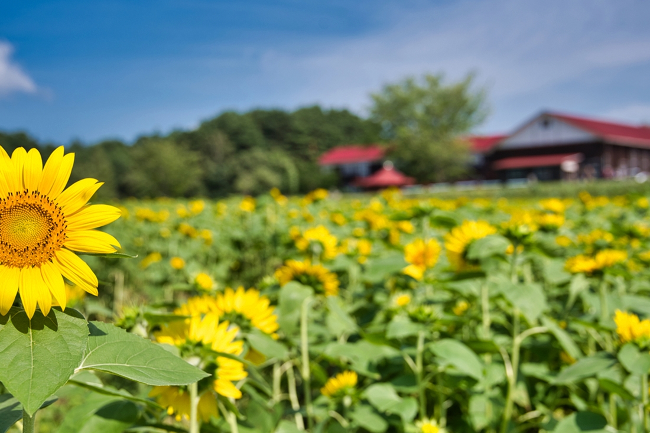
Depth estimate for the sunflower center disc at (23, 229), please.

21.2 inches.

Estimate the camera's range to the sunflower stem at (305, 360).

36.8 inches.

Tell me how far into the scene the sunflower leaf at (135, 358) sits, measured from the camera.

20.6 inches.

